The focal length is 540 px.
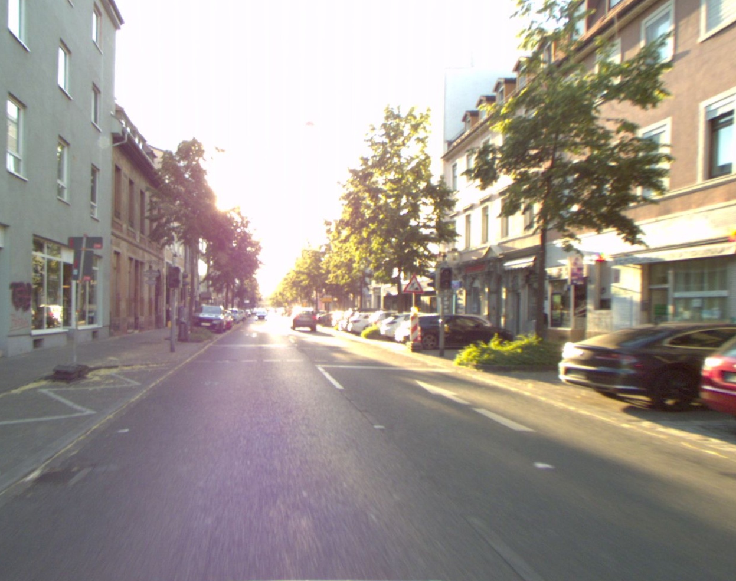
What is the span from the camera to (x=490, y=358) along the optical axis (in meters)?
15.6

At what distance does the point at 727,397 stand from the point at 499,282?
23.9m

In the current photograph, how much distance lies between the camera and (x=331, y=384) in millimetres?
11408

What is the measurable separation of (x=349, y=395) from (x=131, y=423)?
410 centimetres

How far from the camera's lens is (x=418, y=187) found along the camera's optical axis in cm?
2903

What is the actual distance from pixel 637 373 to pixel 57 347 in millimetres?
14586

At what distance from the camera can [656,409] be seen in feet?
32.1

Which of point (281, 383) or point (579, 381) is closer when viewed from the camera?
point (579, 381)

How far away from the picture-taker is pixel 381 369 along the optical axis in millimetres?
15067

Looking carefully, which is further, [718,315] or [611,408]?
[718,315]

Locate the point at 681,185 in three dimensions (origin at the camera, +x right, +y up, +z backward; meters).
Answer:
(8.98, 3.08, -18.74)

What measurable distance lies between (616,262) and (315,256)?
45693 millimetres

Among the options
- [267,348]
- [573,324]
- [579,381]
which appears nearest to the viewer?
[579,381]

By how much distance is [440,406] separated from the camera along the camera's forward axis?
382 inches

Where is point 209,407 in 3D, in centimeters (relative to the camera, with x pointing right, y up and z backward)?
(-276, -199, -870)

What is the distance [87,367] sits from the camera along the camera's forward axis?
12.1m

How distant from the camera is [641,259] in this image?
1966 centimetres

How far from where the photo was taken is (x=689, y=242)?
18.3 meters

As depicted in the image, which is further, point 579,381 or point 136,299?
point 136,299

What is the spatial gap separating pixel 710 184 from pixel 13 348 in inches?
768

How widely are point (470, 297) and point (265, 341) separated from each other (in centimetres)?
1535

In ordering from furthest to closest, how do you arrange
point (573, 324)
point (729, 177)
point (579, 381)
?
1. point (573, 324)
2. point (729, 177)
3. point (579, 381)

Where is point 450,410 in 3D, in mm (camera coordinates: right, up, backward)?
(1229, -2003, -9352)
